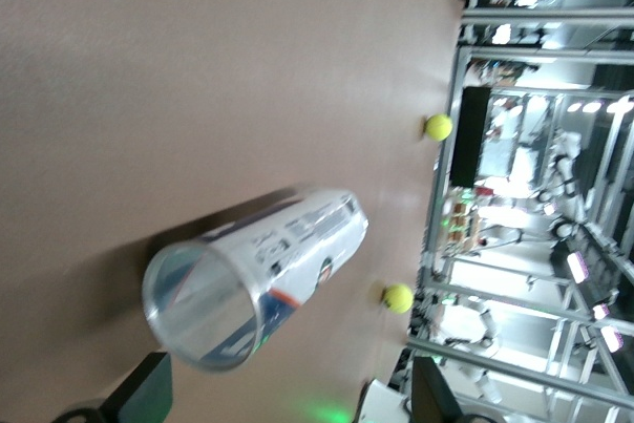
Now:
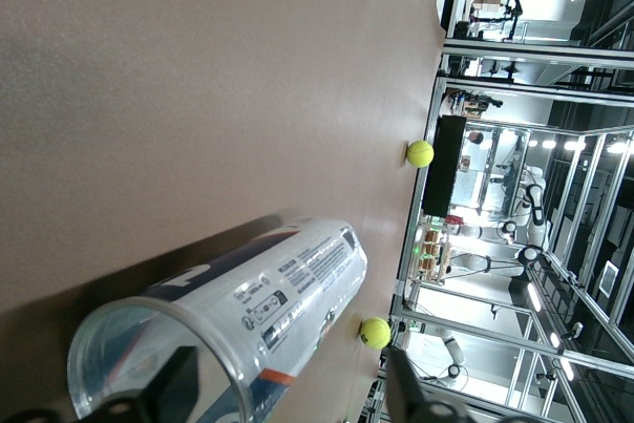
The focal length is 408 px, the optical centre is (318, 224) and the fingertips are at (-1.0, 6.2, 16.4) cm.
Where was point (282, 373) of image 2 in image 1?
[286, 295]
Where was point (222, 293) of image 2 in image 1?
[242, 239]
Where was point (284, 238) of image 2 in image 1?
[292, 204]
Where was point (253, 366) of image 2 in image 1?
[262, 286]
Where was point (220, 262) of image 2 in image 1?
[243, 220]
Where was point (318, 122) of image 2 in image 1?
[325, 105]
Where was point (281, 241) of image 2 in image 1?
[289, 206]
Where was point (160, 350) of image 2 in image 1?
[204, 285]
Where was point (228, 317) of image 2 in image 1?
[246, 254]
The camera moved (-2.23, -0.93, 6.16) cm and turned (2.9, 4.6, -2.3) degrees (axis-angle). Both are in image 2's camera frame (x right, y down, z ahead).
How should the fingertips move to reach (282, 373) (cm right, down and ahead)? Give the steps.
Match in image 1: (286, 295)
Lens distortion: small
Without the rotation = (286, 295) rotated by (-2.9, -4.6, 2.3) degrees = (249, 315)
Disparity in y = 315 − 373 = -58 px
Pixels from centre = 315 − 224 = 91 px
Depth = (focal length × move down − pixels from centre × move ahead) / disparity = (408 × (-0.93) − 91 × 6.16) / (-58) = (-379.44 − 560.56) / (-58) = -940 / (-58) = 16.2 cm
Right of the camera = (x − centre x) × depth / focal length = (282 − 318) × 16.2 / 408 = -1.4 cm
Down from the camera = (y − centre y) × depth / focal length = (373 − 224) × 16.2 / 408 = 5.9 cm
From the fingertips = (right, down, depth) − fingertips = (-1.4, 5.9, 16.2) − (-1.0, 6.2, 16.4) = (-0.4, -0.3, -0.2) cm
Is that point where the fingertips would close? yes
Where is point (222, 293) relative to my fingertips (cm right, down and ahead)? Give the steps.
Match in image 1: (242, 239)
Lens distortion: small
Without the rotation = (242, 239) rotated by (-2.9, -4.6, 2.3) degrees = (206, 256)
Disparity in y = 256 − 293 = -37 px
Pixels from centre = 256 − 224 = 32 px
Depth = (focal length × move down − pixels from centre × move ahead) / disparity = (408 × (-0.93) − 32 × 6.16) / (-37) = (-379.44 − 197.12) / (-37) = -576.56 / (-37) = 15.6 cm
Right of the camera = (x − centre x) × depth / focal length = (222 − 318) × 15.6 / 408 = -3.7 cm
Down from the camera = (y − centre y) × depth / focal length = (293 − 224) × 15.6 / 408 = 2.6 cm
From the fingertips = (right, down, depth) − fingertips = (-3.7, 2.6, 15.6) − (-1.0, 6.2, 16.4) = (-2.7, -3.6, -0.8) cm
Is that point where the fingertips would close? no
